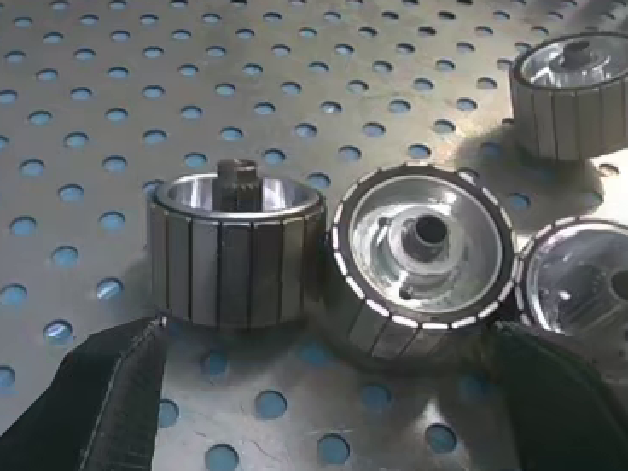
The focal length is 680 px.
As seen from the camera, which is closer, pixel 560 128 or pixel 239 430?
pixel 239 430

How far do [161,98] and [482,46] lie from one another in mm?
112

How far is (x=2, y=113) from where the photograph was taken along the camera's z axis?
18.1cm

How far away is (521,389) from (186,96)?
131mm

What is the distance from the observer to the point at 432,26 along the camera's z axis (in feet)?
0.79

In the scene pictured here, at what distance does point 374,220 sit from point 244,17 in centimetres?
11.9

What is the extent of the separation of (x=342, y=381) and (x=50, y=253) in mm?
72

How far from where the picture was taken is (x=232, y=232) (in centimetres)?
12.3

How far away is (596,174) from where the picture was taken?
0.20 metres

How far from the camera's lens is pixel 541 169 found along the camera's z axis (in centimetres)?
19.6

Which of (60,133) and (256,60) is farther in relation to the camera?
(256,60)

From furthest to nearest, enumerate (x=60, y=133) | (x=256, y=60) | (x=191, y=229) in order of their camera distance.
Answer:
(x=256, y=60) > (x=60, y=133) > (x=191, y=229)

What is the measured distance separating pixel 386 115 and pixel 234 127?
46mm

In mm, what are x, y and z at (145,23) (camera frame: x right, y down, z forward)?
(-57, -71, 222)

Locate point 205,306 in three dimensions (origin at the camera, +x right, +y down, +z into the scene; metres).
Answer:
(-0.021, 0.014, 0.129)

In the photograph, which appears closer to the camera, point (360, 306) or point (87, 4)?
point (360, 306)

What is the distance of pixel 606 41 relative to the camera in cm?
19.1

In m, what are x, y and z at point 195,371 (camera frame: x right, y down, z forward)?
(-0.024, 0.028, 0.134)

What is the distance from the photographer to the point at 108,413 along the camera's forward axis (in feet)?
0.24

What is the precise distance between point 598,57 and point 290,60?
0.292ft

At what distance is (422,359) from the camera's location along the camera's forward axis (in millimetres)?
137

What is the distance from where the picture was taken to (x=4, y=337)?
0.13 meters

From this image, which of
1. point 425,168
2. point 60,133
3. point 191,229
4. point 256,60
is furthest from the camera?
point 256,60
